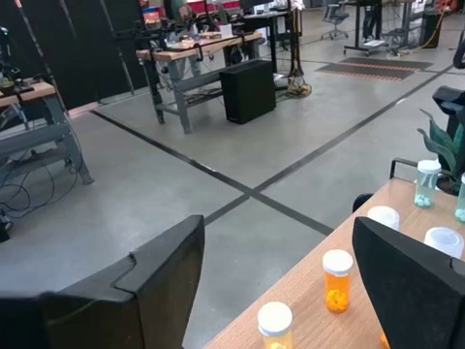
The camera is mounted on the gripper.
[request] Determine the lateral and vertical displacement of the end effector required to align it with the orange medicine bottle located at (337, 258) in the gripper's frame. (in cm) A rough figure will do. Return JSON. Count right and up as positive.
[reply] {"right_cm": 6, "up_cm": -11}
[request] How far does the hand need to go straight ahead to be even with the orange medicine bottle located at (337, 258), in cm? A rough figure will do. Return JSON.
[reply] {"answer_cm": 14}
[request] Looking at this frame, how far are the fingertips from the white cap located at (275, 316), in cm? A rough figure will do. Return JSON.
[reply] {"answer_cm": 16}
